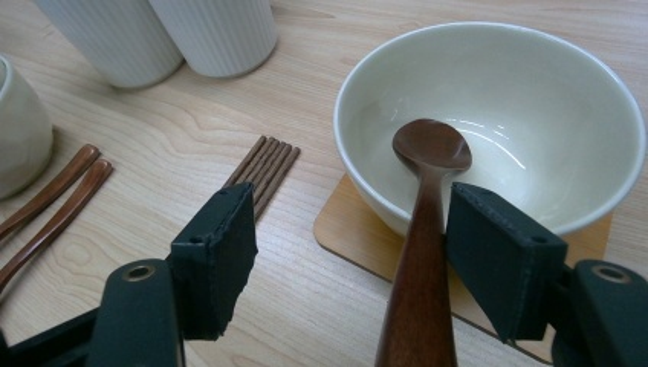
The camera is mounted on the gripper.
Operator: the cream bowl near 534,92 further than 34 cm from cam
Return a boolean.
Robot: False
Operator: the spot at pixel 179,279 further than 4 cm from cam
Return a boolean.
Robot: True
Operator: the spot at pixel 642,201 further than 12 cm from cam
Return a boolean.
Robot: True
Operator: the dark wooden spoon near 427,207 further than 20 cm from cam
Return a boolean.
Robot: False
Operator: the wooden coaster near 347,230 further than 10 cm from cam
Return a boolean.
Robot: True
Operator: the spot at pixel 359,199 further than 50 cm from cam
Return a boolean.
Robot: False
